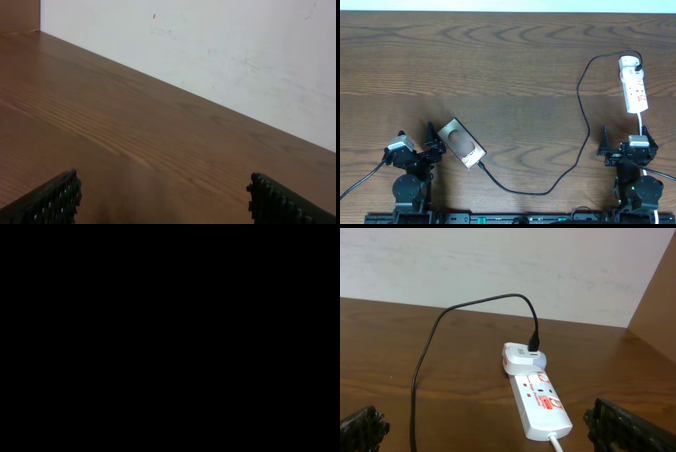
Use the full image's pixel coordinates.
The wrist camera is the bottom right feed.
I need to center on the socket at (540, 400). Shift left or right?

Going by the photo, right.

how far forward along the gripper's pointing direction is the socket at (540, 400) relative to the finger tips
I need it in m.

That'd be 0.172m.

